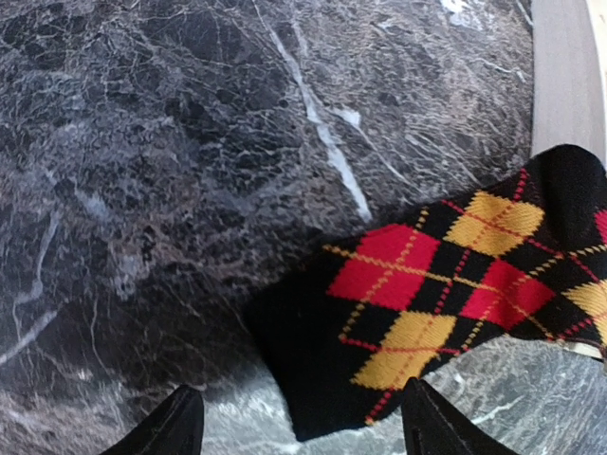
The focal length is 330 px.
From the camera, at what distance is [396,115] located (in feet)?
0.423

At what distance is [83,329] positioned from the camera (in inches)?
3.66

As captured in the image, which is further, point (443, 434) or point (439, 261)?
point (439, 261)

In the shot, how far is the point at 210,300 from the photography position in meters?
0.107

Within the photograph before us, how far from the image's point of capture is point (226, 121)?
0.107 meters

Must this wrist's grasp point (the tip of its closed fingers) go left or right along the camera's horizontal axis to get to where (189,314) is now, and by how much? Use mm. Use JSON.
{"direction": "left", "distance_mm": 38}

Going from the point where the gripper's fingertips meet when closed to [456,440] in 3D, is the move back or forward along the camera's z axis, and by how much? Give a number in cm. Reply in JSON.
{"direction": "back", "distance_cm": 3.6}

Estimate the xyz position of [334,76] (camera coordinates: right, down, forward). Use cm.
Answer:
(1.5, -6.1, 12.0)

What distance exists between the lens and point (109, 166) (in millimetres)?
95

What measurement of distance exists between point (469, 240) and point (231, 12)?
14.1 centimetres

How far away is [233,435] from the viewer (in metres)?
0.110

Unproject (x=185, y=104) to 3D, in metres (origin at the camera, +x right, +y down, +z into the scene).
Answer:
(-0.038, -0.043, 0.103)

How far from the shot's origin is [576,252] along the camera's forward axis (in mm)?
109

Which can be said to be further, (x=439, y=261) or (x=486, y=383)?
(x=486, y=383)

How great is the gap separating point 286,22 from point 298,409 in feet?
0.504

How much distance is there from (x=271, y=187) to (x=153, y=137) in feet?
0.147

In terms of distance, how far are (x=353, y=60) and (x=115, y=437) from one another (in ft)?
0.591

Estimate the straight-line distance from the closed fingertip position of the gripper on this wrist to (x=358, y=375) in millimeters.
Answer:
36

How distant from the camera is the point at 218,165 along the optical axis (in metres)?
0.107

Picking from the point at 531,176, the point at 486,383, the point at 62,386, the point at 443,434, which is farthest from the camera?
the point at 486,383

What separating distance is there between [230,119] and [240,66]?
0.021 metres

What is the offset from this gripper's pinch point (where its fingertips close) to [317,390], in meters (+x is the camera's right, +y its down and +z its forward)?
(0.006, 0.010, 0.025)

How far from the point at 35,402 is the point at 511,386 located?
257mm

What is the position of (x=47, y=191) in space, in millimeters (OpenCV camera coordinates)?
(-84, -13, 88)

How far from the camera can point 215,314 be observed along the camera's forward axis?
0.108 metres

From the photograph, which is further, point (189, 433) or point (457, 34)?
point (457, 34)

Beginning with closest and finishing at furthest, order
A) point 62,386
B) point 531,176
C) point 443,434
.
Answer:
point 443,434 → point 62,386 → point 531,176
